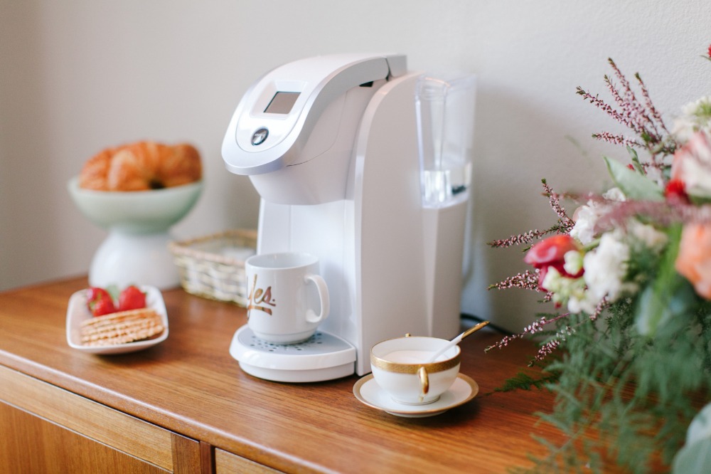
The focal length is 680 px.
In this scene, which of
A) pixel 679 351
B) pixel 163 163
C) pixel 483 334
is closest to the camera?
pixel 679 351

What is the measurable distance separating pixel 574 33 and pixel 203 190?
2.60ft

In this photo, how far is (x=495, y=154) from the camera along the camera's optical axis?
1.01 m

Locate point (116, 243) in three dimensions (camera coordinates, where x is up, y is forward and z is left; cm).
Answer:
(-1, 126, 44)

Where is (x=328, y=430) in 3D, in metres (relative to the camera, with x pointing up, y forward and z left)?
(-0.20, 0.70, 0.03)

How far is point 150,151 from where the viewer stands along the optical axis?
124 cm

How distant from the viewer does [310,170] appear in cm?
80

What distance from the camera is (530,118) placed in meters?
0.97

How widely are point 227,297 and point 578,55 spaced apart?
0.66 metres

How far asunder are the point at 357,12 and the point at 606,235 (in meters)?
0.69

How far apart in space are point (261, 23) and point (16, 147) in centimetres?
91

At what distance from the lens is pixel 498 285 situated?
2.40ft

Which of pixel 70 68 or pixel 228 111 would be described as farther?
pixel 70 68

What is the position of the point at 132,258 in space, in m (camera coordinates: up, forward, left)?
(-0.04, 1.24, 0.41)

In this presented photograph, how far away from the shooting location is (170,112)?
4.73ft

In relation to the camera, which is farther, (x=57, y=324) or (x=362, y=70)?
(x=57, y=324)

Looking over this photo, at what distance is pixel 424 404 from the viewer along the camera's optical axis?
73cm

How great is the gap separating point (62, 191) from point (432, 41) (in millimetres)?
1123

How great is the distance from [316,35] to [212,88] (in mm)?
288

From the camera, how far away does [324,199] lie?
832 millimetres

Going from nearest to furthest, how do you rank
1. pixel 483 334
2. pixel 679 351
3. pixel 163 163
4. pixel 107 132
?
pixel 679 351, pixel 483 334, pixel 163 163, pixel 107 132

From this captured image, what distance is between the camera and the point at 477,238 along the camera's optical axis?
1053 millimetres

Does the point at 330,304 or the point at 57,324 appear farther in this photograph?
the point at 57,324
